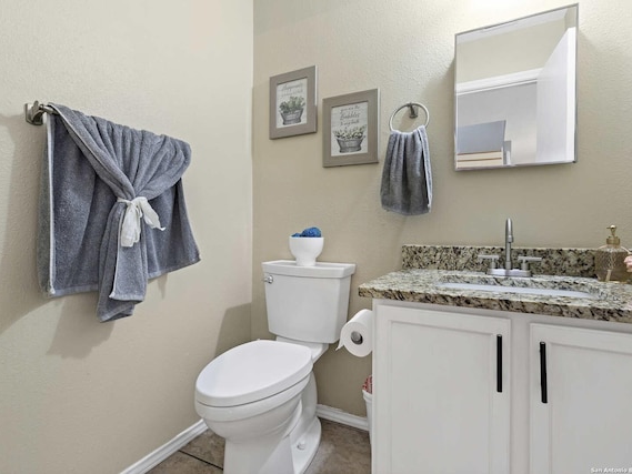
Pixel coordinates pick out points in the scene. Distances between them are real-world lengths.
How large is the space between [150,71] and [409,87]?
3.65 feet

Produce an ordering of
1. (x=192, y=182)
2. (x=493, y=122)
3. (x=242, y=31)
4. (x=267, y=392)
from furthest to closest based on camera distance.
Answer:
1. (x=242, y=31)
2. (x=192, y=182)
3. (x=493, y=122)
4. (x=267, y=392)

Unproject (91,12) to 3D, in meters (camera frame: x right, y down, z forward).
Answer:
(-0.79, -0.79, 1.15)

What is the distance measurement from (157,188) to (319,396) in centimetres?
128

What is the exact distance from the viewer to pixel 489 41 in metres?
1.25

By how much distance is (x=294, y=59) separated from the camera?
5.63ft

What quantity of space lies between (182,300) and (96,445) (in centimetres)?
57

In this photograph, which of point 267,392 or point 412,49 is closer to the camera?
point 267,392

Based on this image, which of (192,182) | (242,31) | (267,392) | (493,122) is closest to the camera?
(267,392)

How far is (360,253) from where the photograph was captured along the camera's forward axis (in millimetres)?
1535

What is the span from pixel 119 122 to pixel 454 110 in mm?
1344

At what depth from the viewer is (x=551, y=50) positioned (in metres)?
1.16

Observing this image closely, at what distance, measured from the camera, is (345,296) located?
149 cm

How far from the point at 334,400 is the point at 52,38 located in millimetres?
1845

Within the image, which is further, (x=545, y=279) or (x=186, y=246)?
(x=186, y=246)

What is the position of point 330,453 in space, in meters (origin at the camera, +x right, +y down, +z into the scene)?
(0.07, 0.95, 1.38)

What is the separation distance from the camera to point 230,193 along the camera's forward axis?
66.8 inches

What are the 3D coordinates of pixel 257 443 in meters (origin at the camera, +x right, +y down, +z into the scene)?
(-0.20, 0.72, 1.11)

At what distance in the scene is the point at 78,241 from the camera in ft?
3.47

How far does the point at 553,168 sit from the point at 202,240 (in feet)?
5.05

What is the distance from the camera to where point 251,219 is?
1.84 m

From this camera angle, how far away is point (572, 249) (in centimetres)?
112
